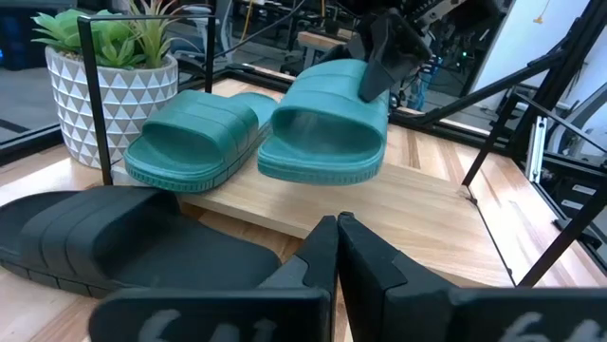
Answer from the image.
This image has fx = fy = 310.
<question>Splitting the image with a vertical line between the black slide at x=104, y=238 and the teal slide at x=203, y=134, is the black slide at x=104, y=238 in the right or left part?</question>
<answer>left</answer>
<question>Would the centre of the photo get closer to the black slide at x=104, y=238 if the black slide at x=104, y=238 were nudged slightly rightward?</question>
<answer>yes</answer>
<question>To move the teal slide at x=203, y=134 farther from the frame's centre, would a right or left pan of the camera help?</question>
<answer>right</answer>
